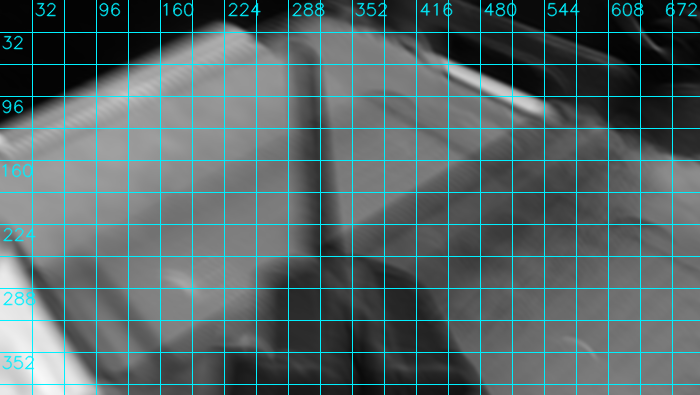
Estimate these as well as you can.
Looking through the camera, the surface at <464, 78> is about 40.4 cm away.
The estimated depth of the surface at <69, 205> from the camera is 32.5 cm.
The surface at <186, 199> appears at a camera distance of 37.3 cm.
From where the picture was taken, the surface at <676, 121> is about 31.3 cm away.
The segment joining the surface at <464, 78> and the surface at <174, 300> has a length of 20.9 cm.
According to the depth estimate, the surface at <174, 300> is 31.7 cm from the camera.
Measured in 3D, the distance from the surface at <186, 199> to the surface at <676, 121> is 24.2 cm.
